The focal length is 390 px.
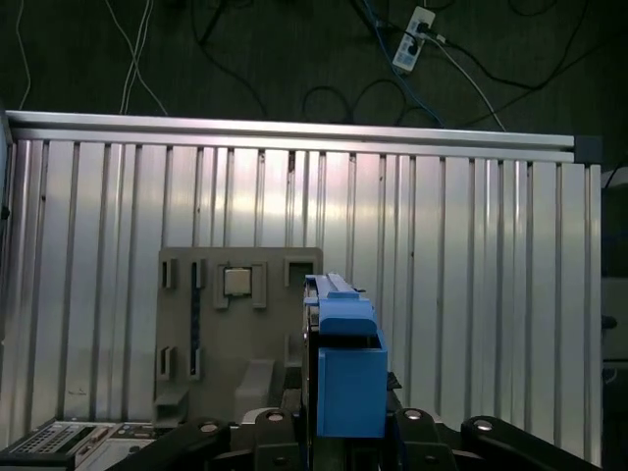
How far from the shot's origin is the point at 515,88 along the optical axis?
1.39 metres

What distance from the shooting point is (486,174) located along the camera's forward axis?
1.699 feet

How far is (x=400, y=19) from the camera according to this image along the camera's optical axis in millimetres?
1368

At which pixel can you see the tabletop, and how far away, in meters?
(471, 246), 0.512 meters

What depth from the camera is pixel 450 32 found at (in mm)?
1383

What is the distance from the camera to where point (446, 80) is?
1.38m

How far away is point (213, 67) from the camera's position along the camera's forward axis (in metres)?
1.36

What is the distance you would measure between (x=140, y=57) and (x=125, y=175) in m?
1.09

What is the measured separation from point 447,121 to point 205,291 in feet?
3.89

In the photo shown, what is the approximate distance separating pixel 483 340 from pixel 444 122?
105.8 centimetres

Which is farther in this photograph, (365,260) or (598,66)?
(598,66)

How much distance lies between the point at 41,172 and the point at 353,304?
0.53 m

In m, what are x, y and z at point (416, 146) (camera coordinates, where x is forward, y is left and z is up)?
(0.513, -0.138, 0.123)

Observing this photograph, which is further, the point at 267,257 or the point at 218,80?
the point at 218,80

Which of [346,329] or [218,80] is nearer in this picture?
[346,329]

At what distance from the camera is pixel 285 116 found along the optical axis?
1.36 metres

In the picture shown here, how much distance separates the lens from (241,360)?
1.592ft

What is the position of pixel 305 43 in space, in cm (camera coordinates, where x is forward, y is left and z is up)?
(136.3, 2.1, 69.1)
